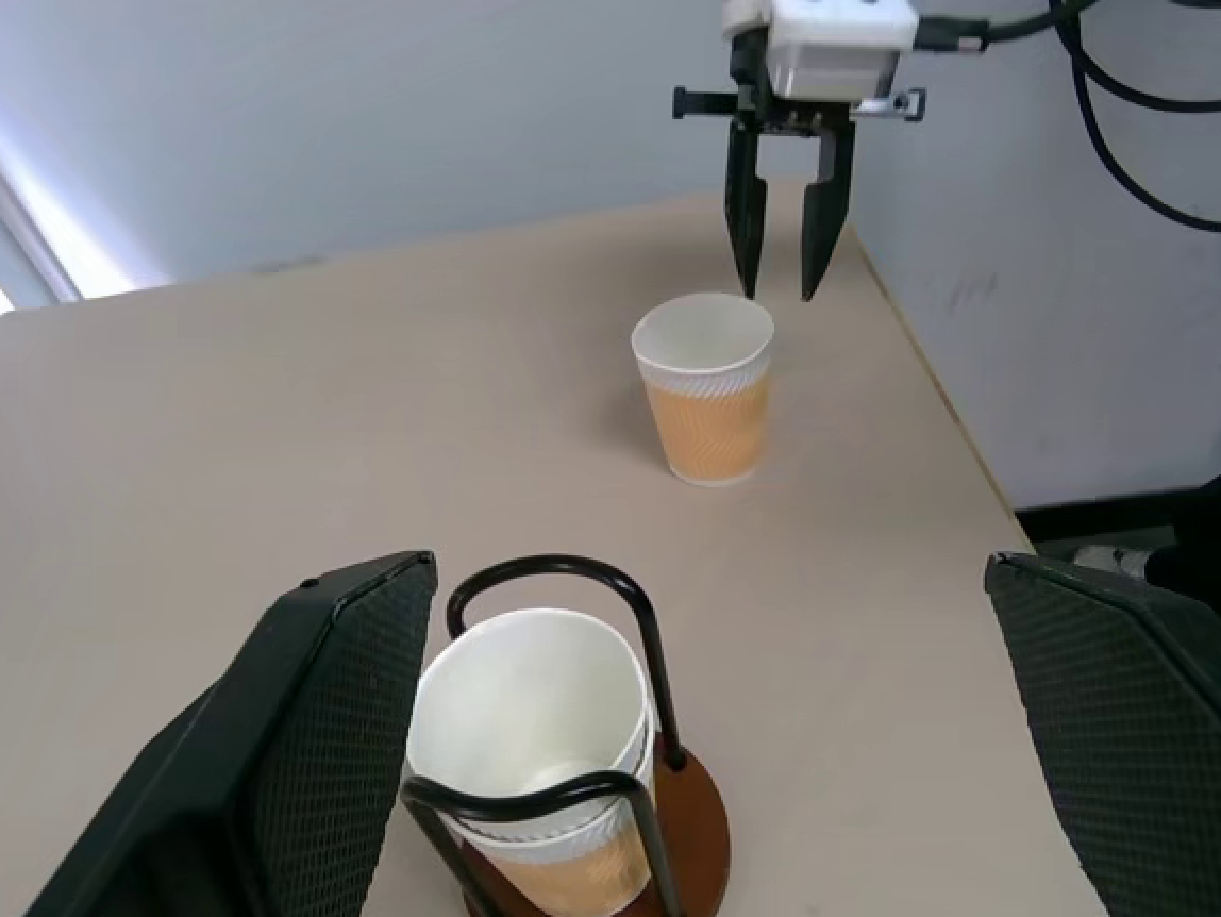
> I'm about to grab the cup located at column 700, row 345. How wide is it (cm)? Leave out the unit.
5.7
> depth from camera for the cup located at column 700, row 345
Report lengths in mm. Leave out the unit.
420
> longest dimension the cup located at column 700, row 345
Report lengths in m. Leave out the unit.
0.095
